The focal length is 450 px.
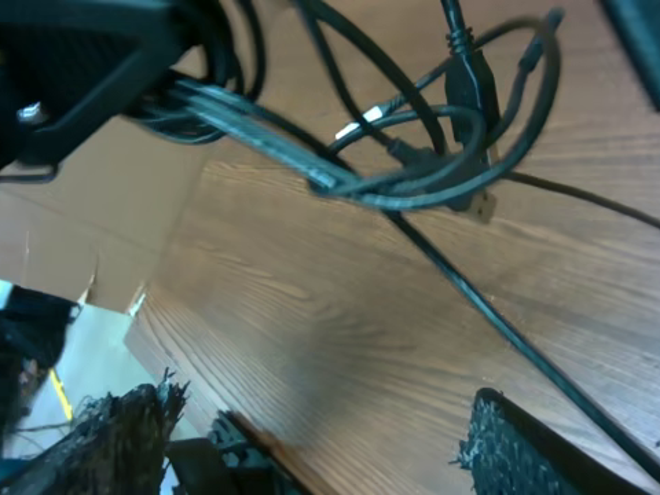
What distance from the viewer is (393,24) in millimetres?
715

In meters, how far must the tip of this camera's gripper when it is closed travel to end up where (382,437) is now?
0.427

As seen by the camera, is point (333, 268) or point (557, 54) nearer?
point (557, 54)

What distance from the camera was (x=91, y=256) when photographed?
86.2 cm

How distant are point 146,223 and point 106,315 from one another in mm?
2461

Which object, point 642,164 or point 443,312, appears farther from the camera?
point 443,312

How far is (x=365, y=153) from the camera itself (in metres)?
0.651

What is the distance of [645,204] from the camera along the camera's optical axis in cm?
39.8

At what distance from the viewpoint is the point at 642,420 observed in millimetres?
348

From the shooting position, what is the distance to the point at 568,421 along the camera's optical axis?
378 mm

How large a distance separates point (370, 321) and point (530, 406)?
0.660ft

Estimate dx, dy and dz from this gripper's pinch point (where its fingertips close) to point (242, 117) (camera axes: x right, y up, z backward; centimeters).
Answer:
(-2.8, 7.8, -5.4)

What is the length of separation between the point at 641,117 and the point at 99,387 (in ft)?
10.022

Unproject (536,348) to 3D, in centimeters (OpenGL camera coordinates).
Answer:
(19.2, -9.4, -41.5)

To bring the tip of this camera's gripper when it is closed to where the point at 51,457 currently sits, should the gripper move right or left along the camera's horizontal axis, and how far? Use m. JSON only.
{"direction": "left", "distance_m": 0.036}

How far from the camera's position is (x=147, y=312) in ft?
2.979

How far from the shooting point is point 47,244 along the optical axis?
806 mm

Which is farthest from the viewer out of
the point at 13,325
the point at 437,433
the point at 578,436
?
the point at 13,325

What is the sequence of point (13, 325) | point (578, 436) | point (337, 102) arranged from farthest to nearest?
point (13, 325) > point (337, 102) > point (578, 436)

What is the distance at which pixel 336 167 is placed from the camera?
143mm

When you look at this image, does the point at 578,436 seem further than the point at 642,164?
No

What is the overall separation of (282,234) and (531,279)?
1.278 feet

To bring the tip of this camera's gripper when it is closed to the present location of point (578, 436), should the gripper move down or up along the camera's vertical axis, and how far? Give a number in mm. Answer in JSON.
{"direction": "down", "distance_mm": 123}

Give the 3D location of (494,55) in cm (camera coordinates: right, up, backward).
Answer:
(20.9, 24.4, -56.5)

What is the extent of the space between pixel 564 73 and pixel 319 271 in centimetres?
38.2

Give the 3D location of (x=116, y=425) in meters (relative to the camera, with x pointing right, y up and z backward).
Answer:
(-0.035, -0.029, -0.072)

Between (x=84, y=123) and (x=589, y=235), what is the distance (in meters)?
0.424
